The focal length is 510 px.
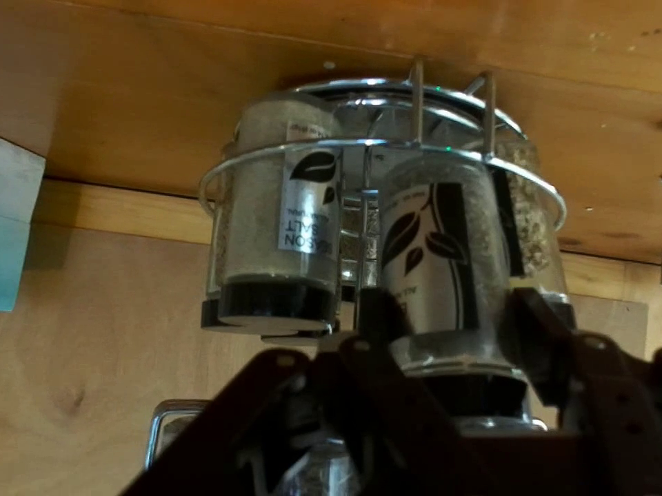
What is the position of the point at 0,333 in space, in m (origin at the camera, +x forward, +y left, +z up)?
(0.480, 0.301, -0.078)

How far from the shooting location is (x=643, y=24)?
0.149 m

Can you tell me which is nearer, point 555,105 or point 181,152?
point 555,105

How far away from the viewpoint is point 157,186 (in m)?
0.466

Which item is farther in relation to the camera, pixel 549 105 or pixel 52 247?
pixel 52 247

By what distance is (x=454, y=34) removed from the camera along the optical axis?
0.552 ft

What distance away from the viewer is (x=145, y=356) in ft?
1.569

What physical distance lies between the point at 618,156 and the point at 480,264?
151 mm

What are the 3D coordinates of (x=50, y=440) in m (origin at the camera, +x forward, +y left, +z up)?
(0.471, 0.253, -0.175)

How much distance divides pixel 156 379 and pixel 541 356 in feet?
1.357

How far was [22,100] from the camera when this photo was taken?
29.5cm

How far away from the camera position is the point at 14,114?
1.052 feet

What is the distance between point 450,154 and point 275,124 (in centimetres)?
6.6

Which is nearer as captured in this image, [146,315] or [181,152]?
[181,152]

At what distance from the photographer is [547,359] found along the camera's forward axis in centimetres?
13.3

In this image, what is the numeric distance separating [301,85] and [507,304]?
12.3cm

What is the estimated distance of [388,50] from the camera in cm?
18.4

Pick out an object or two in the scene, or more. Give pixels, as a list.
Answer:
- shiny wire rack (416, 110)
